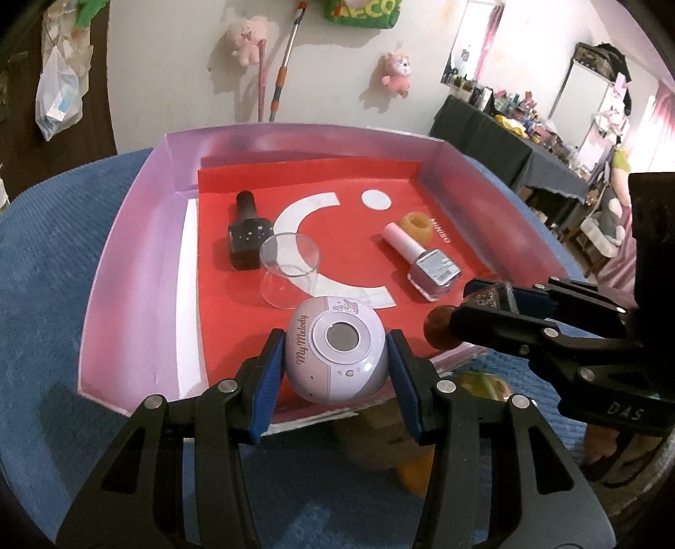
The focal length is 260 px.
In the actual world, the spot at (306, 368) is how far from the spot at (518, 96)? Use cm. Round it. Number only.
207
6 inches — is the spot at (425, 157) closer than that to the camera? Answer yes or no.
No
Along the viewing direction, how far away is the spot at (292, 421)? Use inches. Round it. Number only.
4
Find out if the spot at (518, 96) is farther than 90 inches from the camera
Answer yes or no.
No
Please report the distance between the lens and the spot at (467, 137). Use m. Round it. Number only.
1.17
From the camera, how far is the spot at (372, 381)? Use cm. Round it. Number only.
10
